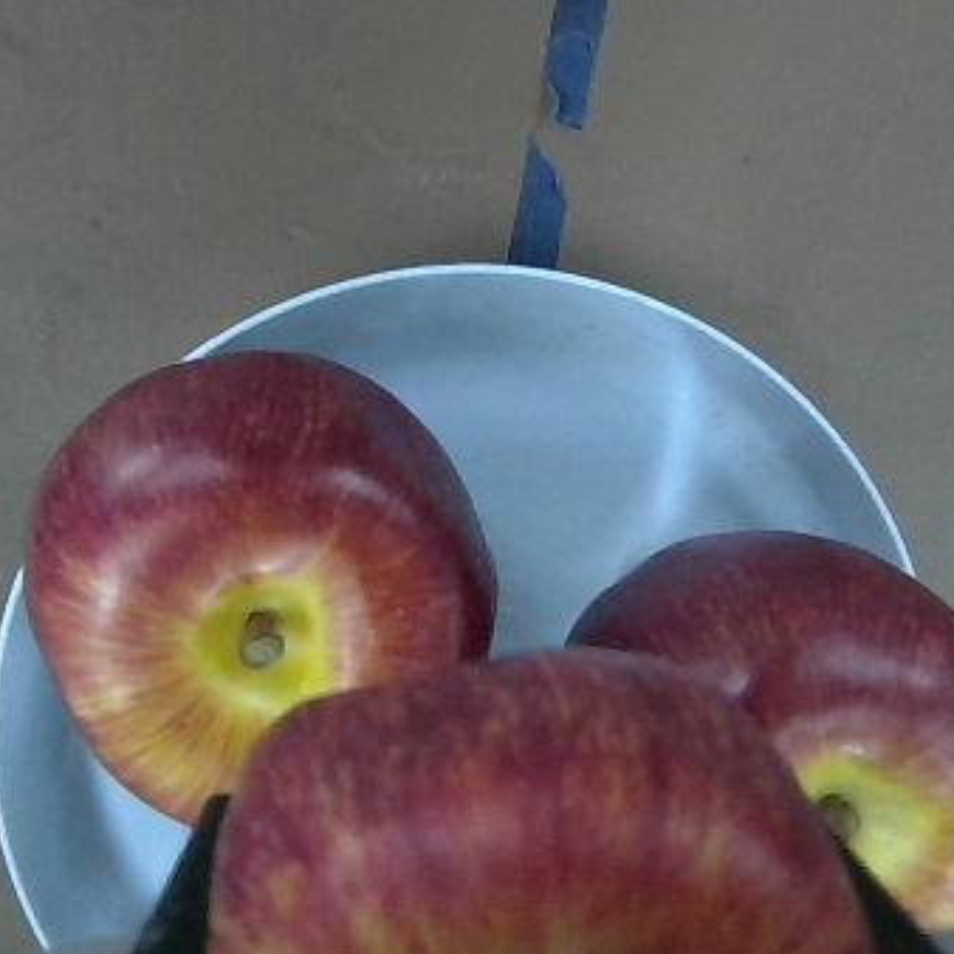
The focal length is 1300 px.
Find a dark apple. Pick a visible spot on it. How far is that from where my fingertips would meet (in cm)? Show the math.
Where the fingertips would meet: pixel (506, 862), depth: about 16.0 cm
Dark apple: pixel (261, 543), depth: about 19.0 cm
Forward = object depth - fingertip depth = 19.0 - 16.0 = 3.0 cm
Right of the fingertips: about -3.4 cm
Down from the fingertips: about -3.5 cm
Straight-line distance = sqrt(forward^2 + right^2 + down^2) = sqrt(3.0^2 + (-3.4)^2 + (-3.5)^2) = 5.7 cm
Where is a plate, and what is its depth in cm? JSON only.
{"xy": [611, 430], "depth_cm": 25.7}
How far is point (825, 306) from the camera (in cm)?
26.3
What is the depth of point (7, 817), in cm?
24.5
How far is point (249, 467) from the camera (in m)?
0.192
